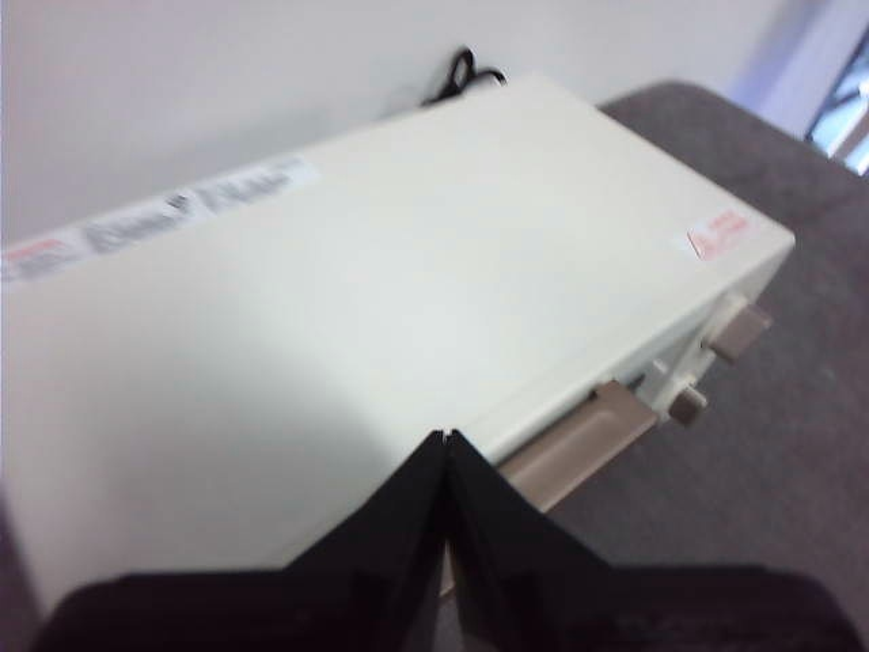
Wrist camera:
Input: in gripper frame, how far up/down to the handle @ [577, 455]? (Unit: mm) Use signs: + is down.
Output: 62
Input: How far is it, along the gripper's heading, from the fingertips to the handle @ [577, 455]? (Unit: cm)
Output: 10.6
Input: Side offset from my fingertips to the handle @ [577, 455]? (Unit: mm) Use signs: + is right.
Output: 52
